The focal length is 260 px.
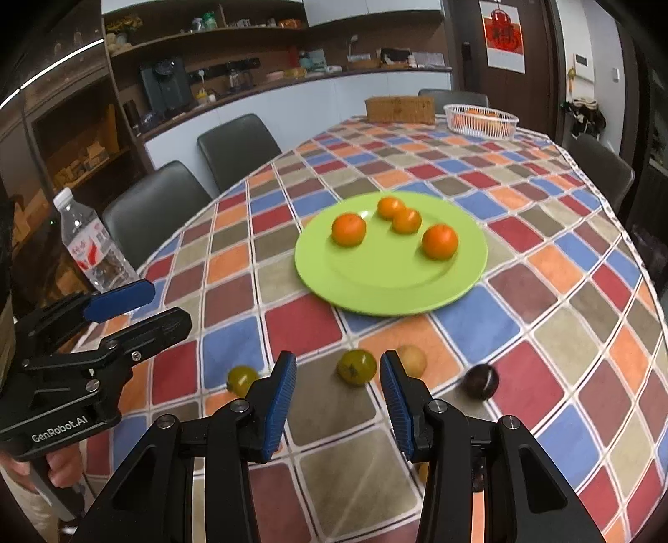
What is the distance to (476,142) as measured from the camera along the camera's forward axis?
0.557 m

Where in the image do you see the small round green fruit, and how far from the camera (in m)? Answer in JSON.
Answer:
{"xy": [356, 366], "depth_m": 0.179}

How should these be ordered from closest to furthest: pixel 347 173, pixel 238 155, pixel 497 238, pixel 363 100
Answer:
pixel 497 238 → pixel 347 173 → pixel 238 155 → pixel 363 100

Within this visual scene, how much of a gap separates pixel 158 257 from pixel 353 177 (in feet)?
1.346

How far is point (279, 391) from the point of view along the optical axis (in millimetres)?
88

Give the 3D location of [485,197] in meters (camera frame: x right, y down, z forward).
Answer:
(0.239, -0.146, 0.349)

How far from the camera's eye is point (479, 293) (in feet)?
0.751

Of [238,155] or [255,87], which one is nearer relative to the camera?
[238,155]

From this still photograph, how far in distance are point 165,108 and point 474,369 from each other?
1578mm

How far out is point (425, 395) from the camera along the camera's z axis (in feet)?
0.282

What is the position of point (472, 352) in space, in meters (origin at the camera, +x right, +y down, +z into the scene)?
(0.113, 0.054, 0.190)

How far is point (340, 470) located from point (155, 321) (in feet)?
0.496

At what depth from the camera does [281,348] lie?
0.227 m

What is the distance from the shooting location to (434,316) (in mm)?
222

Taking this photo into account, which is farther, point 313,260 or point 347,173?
point 347,173

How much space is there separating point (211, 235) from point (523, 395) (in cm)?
48.6

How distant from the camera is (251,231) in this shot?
0.385 meters

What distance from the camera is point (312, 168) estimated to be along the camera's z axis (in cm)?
53.9
